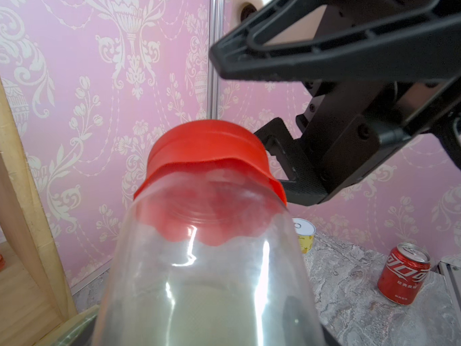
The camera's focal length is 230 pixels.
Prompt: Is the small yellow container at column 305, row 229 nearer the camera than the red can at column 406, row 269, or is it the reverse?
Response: the red can

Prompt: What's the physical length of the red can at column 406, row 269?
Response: 123 millimeters

